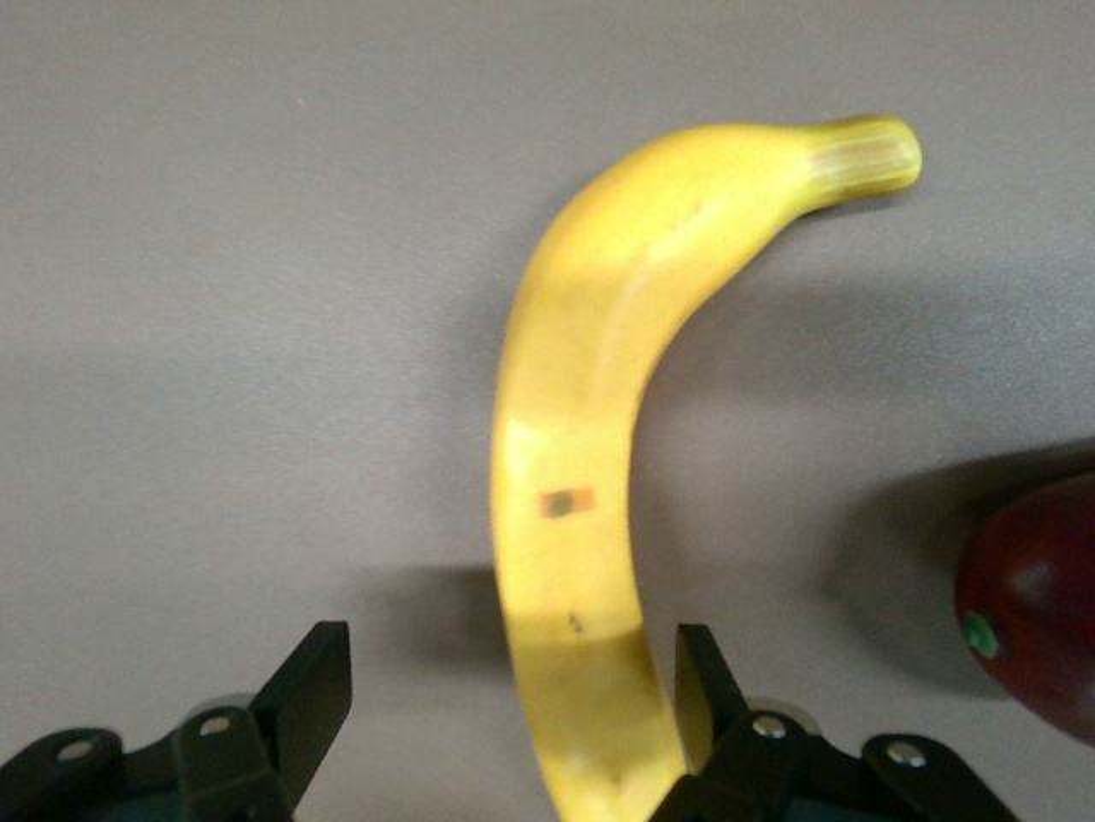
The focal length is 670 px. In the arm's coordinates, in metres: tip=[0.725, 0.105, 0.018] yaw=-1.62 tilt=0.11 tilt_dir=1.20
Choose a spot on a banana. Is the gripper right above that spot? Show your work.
Banana: at (574, 516)
Spot straight below the gripper: (511, 669)
Error right in the image: about 0.018 m
Error up in the image: about 0.042 m
Image right, in the arm's axes = (cos(yaw), sin(yaw)) = (cos(-1.62), sin(-1.62)) = (-0.049, -0.999)
Image up, in the arm's axes = (-sin(yaw), cos(yaw)) = (0.999, -0.049)
Move = error right * image right + error up * image up = 0.018 * (-0.049, -0.999) + 0.042 * (0.999, -0.049) = (0.041, -0.020) m
New position = tip + move = (0.725, 0.105) + (0.041, -0.020) = (0.766, 0.085) m
Distance to move = sqrt(0.041^2 + (-0.020)^2) = 0.046 m
Lined up (within 0.02 m)? 0.046 >= 0.02, so no
